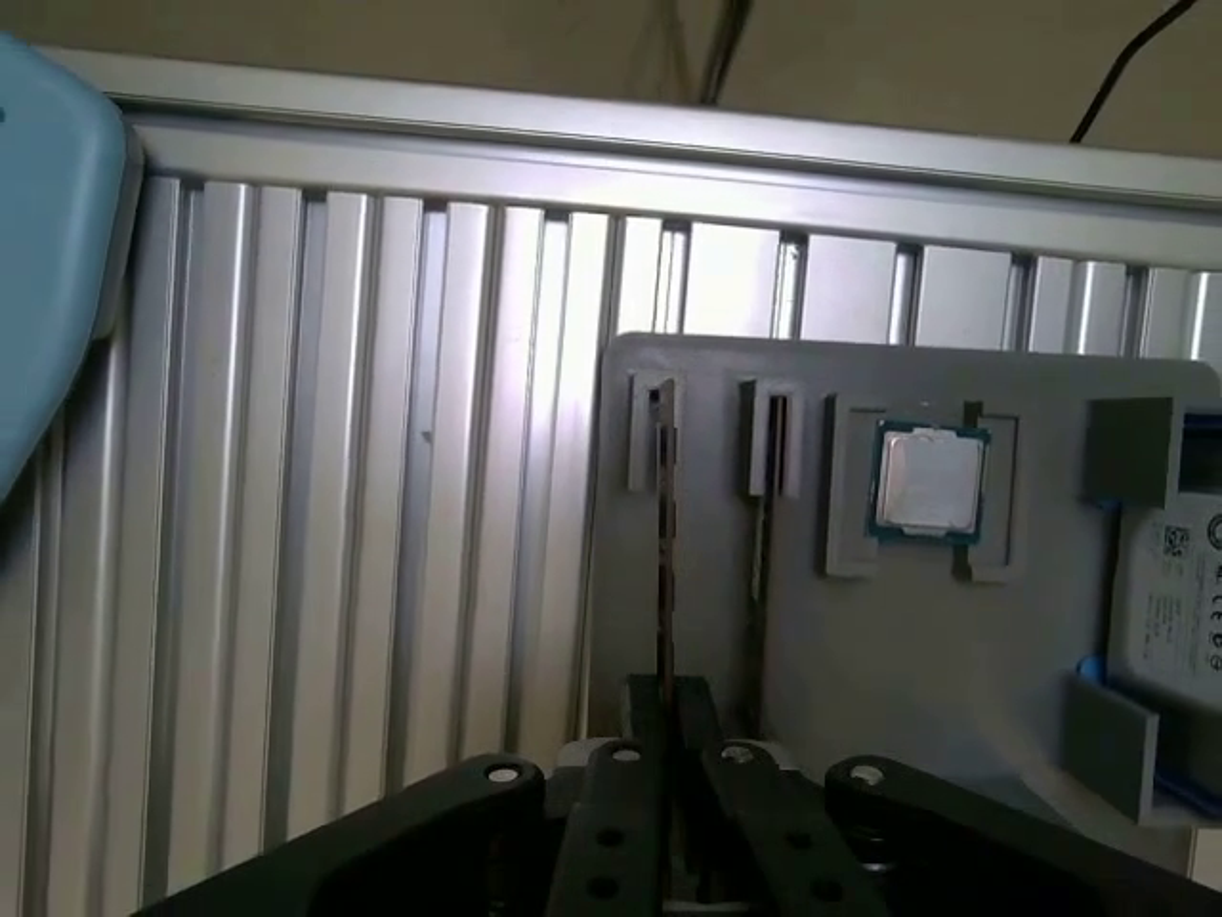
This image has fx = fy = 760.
1. I'd like to know the width of the small square silver processor chip.
1.3 in.
2. Estimate how far from the lens the small square silver processor chip is.
9.2 in.
